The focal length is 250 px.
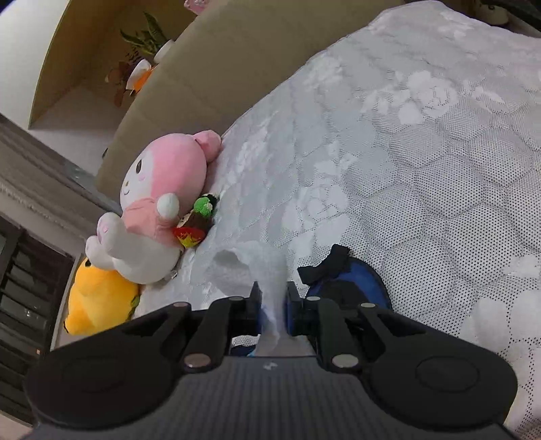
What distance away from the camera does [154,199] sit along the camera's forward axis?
532mm

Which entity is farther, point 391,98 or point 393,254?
point 391,98

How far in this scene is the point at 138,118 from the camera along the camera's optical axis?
0.775m

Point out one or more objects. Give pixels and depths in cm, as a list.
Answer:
- yellow plush (97, 298): 56.7 cm
- pink plush (159, 203): 47.9 cm

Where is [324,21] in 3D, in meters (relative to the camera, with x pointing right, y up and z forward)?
(0.151, 0.583, 0.521)

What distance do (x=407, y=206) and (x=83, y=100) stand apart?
1.706m

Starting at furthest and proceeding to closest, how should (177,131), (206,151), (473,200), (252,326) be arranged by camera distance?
(177,131), (206,151), (473,200), (252,326)

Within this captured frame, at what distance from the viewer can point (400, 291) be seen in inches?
7.85

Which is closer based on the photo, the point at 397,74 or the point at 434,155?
the point at 434,155

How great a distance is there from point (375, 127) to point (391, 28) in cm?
35.0

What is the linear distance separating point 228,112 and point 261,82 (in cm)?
15.5

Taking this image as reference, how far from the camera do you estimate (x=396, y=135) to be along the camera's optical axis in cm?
27.7

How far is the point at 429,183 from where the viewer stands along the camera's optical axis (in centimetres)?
21.9

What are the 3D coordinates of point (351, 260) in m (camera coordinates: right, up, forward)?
(0.080, -0.032, 0.240)

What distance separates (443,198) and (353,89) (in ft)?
0.959

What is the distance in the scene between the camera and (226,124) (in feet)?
2.631

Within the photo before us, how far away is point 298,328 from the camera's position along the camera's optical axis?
0.318ft

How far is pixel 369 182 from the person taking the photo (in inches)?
11.04
